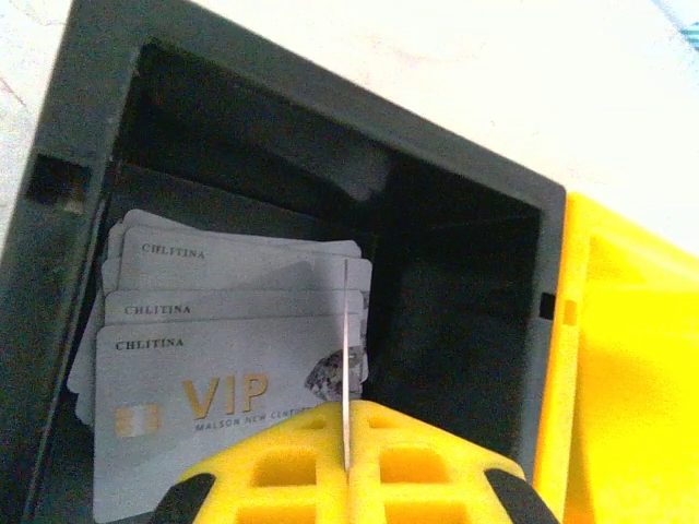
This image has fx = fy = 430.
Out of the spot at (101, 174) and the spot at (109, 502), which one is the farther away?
spot at (109, 502)

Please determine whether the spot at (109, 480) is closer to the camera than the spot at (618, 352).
yes

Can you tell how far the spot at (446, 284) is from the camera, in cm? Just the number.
13.6

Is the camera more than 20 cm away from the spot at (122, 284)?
no

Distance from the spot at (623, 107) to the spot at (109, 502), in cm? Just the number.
35.2

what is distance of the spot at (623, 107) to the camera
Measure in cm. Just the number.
28.8

